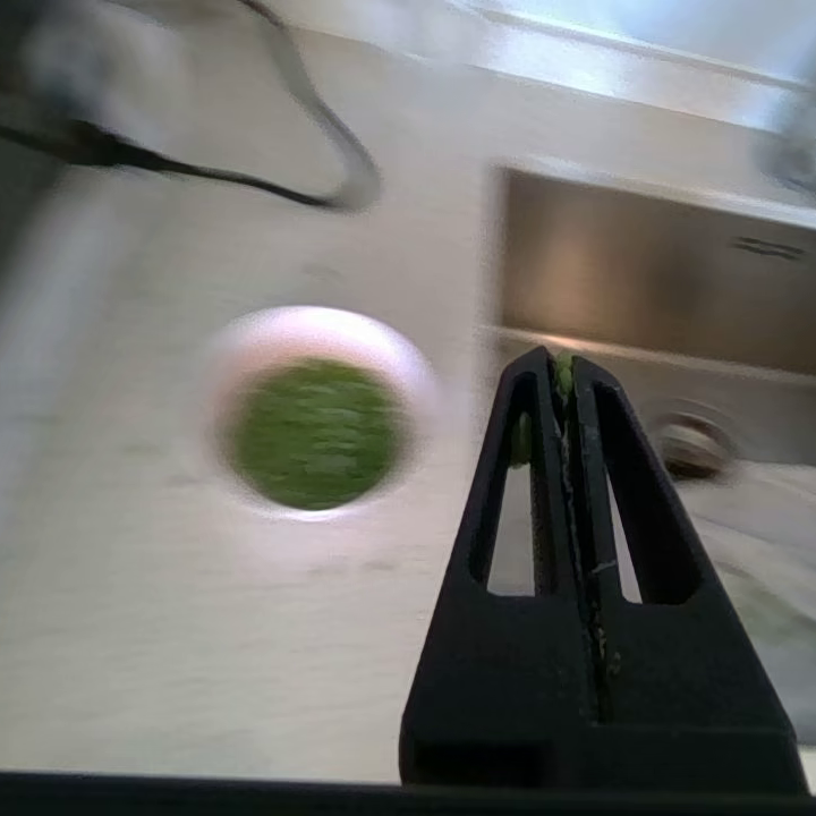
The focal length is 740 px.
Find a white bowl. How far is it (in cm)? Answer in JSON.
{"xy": [274, 338], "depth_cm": 43.2}
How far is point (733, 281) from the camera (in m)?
0.68
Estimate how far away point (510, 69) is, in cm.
59.9
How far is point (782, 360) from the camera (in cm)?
76.7
